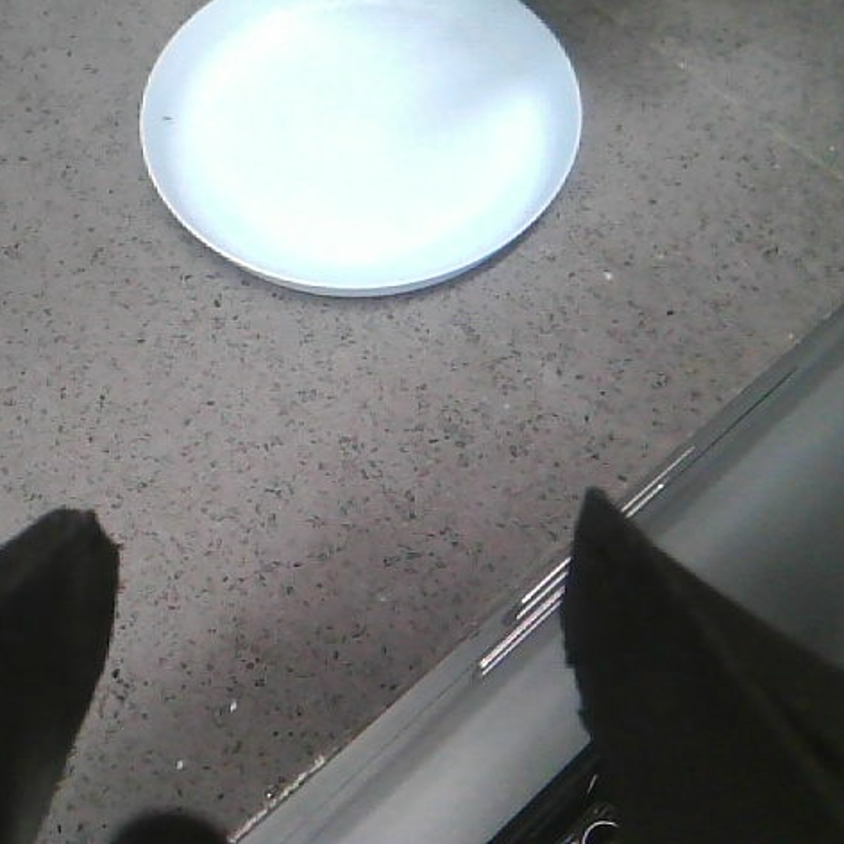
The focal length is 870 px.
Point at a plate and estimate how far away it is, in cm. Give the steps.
Location: (356, 138)
Edge pixels: (142, 141), (578, 141)
Size in the image = 578 − 142 = 436 px
Actual size ≈ 17.9 cm
Distance = focal length × actual size ÷ size in the image = 870 × 17.9 ÷ 436 = 35.7 cm
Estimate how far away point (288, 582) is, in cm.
29.8
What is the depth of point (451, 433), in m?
0.320
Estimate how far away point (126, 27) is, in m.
0.422
